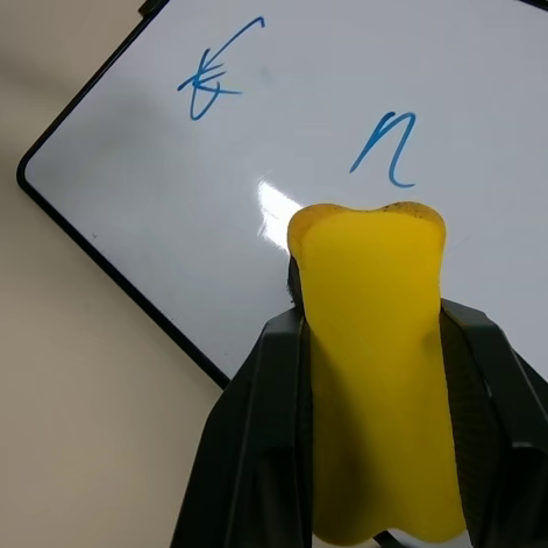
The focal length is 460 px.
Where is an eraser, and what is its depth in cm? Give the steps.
Location: (374, 348)
Endpoints: (365, 211), (387, 530)
Size in pixels = √((387 − 365)² + (530 − 211)²) = 320 px
Real size ≈ 6.3 cm
Distance from the camera = focal length × real size ÷ size in pixels = 460 × 6.3 ÷ 320 = 9.1 cm
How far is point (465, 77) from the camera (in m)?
0.188
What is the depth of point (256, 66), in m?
0.207
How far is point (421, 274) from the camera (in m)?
0.093
